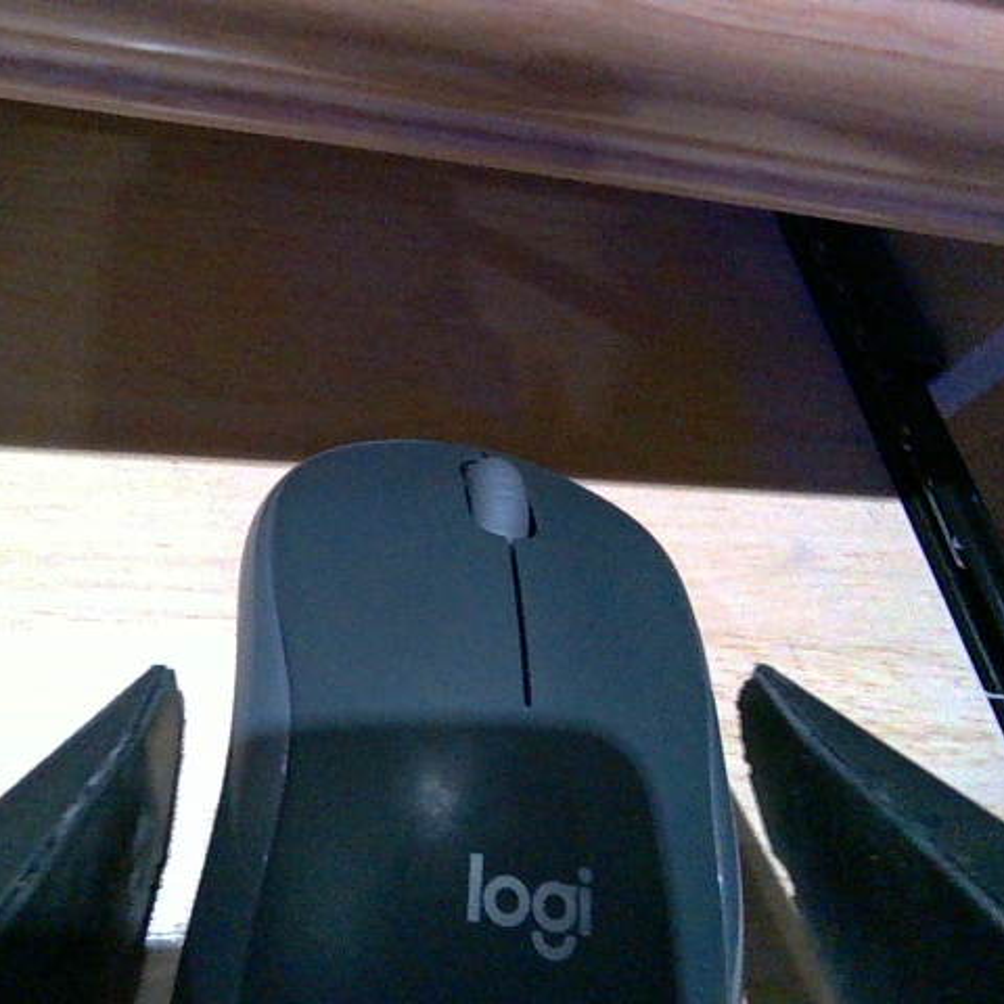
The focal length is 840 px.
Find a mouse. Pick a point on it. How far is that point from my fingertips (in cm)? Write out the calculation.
Where the fingertips would meet: at (450, 699), depth ≈ 10.0 cm
Mouse: at (475, 806), depth ≈ 7.4 cm
Forward = object depth - fingertip depth = 7.4 - 10.0 = -2.6 cm
Right of the fingertips ≈ 0.0 cm
Down from the fingertips ≈ 0.4 cm
Total distance = √(forward² + right² + down²) = √((-2.6)² + 0.0² + 0.4²) = 2.6 cm
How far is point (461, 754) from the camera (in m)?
0.077
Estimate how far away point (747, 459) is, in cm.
15.2
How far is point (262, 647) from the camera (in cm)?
8.9
